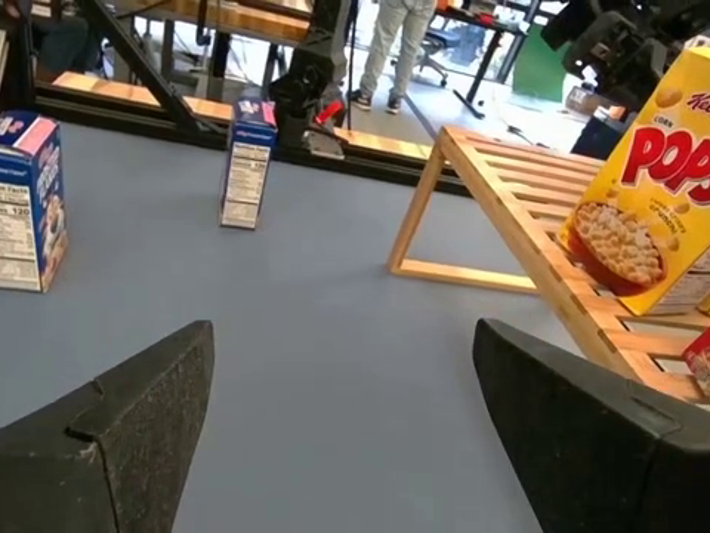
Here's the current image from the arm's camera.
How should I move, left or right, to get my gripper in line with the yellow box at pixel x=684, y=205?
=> Right, no doubt.
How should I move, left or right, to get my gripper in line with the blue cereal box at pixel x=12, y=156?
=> Left, no doubt.
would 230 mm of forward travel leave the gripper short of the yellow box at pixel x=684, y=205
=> No.
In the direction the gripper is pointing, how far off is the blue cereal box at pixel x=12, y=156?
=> 23.1 cm.
